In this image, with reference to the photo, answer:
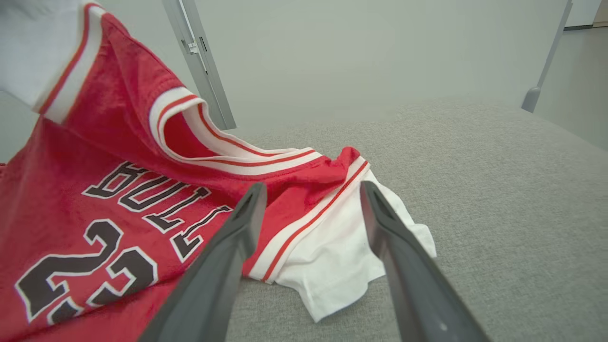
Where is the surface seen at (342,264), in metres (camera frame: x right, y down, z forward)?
(0.027, 0.064, 0.160)

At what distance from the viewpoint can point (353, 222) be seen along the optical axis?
0.188 m

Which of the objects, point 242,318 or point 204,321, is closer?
point 204,321

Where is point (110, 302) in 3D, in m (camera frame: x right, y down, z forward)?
(-0.143, 0.099, 0.168)

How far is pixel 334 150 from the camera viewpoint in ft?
1.010

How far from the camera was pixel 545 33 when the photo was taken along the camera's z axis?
61.5 centimetres

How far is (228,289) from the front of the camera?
2.73 inches

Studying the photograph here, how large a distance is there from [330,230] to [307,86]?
0.584 m

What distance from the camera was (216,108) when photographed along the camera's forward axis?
0.724 metres

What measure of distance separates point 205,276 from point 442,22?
789 mm

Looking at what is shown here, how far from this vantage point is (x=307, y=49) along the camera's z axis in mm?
635

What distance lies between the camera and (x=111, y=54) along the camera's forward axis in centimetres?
15.7

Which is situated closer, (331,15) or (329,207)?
(329,207)

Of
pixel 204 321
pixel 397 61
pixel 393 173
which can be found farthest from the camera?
pixel 397 61

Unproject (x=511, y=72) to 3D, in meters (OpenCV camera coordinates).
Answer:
(0.627, -0.294, 0.678)

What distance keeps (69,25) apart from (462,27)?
0.801 metres

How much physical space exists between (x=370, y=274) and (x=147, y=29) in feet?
2.499

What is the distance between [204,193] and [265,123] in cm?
54.9

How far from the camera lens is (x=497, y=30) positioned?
0.614 m

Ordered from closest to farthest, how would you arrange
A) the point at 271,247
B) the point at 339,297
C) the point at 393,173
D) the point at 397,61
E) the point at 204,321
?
the point at 204,321 < the point at 339,297 < the point at 271,247 < the point at 393,173 < the point at 397,61

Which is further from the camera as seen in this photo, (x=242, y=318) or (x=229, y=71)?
(x=229, y=71)

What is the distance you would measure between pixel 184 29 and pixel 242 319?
2.281 feet

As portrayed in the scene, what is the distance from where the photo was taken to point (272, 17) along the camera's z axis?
0.590 metres
